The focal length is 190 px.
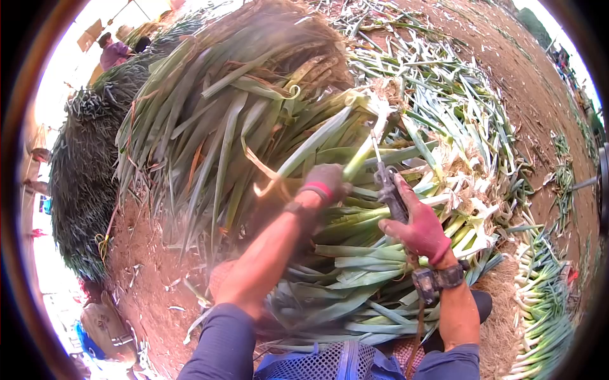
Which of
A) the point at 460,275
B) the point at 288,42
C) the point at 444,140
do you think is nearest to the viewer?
the point at 460,275

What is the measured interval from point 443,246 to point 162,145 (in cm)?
64.8

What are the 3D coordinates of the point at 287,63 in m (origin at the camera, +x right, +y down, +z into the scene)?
(-0.095, -0.418, 0.518)

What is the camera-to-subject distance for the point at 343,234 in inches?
18.24

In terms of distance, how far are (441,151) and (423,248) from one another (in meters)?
0.402

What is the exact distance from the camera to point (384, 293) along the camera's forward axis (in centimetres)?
41.6

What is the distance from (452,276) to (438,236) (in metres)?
0.076

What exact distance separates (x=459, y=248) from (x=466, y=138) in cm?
41.1

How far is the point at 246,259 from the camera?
0.269m

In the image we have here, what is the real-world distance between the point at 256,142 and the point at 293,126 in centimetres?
14.7

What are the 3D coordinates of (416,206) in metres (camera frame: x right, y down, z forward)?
(0.165, 0.023, 0.293)

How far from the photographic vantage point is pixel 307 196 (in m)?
0.347

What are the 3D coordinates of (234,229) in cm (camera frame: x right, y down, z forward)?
(-20.9, 9.2, 45.4)

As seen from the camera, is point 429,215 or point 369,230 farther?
point 369,230

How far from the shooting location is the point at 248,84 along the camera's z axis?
40.8cm

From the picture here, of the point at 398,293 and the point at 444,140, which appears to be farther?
the point at 444,140

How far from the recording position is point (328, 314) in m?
0.348

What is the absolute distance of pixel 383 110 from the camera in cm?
49.9

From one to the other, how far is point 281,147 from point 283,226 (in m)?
0.279

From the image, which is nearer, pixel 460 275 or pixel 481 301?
pixel 460 275

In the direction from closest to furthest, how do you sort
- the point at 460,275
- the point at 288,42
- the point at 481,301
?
the point at 460,275 < the point at 481,301 < the point at 288,42

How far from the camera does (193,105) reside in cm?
38.6

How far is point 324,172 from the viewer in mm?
385
